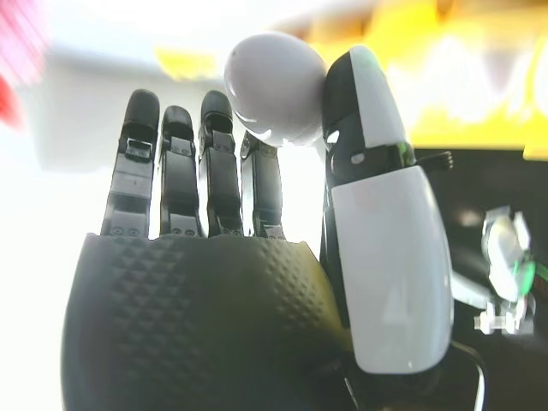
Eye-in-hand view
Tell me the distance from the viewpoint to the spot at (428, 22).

In this image, the depth of the spot at (428, 22) is roughly 4.4 in.

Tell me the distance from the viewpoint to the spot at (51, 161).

In this image, the depth of the spot at (51, 161) is roughly 11.1 in.

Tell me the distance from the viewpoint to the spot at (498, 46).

In this image, the depth of the spot at (498, 46) is roughly 4.1 in.

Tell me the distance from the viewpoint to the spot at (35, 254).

In this image, the depth of the spot at (35, 254) is roughly 11.0 in.

